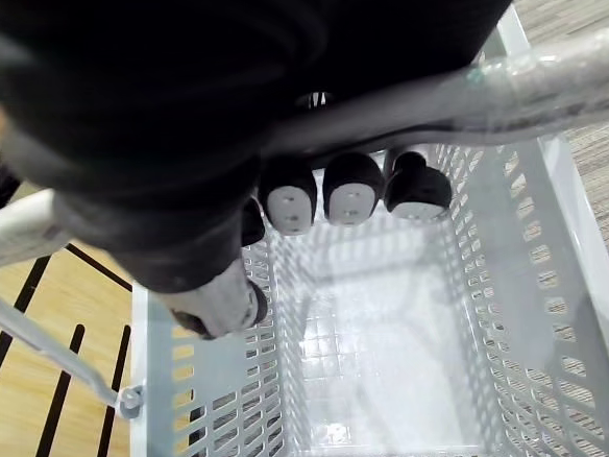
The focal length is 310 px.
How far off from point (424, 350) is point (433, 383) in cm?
3.1

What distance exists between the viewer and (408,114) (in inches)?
2.96

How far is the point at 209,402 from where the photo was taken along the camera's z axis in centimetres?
22.6

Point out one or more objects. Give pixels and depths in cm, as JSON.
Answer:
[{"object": "basket handle", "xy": [544, 74], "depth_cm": 6.7}]

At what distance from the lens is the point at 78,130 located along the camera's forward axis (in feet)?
0.14

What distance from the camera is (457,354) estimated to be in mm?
317

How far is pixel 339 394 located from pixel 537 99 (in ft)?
1.09

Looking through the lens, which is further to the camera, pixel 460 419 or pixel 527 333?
pixel 460 419

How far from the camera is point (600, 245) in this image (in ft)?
0.42

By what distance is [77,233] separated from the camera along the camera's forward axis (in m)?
0.06

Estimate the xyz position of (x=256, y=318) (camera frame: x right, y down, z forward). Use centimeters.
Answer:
(-1.7, 3.1, 10.8)

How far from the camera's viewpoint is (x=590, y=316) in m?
0.13

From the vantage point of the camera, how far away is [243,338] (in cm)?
29.0

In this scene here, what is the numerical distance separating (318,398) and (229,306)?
0.30 m

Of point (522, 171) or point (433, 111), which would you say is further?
point (522, 171)

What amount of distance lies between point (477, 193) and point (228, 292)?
0.712ft

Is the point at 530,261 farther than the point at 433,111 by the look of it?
Yes

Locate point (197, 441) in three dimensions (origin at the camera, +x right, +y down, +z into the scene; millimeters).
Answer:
(-73, 146, 207)
